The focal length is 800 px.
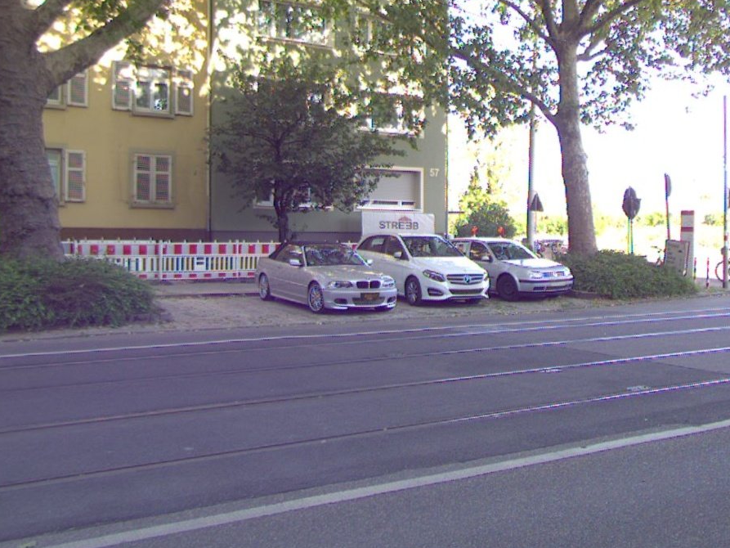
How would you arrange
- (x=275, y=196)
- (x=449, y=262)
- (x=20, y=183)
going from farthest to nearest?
(x=275, y=196) → (x=449, y=262) → (x=20, y=183)

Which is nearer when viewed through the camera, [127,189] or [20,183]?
[20,183]

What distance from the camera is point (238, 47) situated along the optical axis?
2810 centimetres

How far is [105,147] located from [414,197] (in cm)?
1190

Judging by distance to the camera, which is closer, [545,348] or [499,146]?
[545,348]

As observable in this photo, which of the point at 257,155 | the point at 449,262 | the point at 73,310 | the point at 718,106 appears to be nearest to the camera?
the point at 73,310

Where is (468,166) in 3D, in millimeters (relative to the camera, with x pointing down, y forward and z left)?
(-8620, 66450, -8722)

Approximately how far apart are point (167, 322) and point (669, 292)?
42.5ft

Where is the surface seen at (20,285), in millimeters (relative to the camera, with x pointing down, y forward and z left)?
(157, 13280, 5514)

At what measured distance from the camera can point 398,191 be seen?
105 ft

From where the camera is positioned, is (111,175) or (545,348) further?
(111,175)

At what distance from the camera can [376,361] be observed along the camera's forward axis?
28.4ft

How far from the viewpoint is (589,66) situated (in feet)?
85.0

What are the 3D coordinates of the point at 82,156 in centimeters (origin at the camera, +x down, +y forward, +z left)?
(-363, 2624, 901)

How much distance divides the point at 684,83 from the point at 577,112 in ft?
11.5

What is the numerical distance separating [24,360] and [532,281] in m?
12.5

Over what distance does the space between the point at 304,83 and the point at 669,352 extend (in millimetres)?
20066

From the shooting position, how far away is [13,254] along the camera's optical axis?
46.8ft

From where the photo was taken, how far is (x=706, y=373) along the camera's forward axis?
26.3 ft

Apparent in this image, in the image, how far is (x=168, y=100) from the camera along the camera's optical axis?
1082 inches

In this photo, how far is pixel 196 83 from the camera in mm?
27933

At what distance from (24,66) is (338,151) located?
492 inches

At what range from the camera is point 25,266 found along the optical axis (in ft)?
45.9
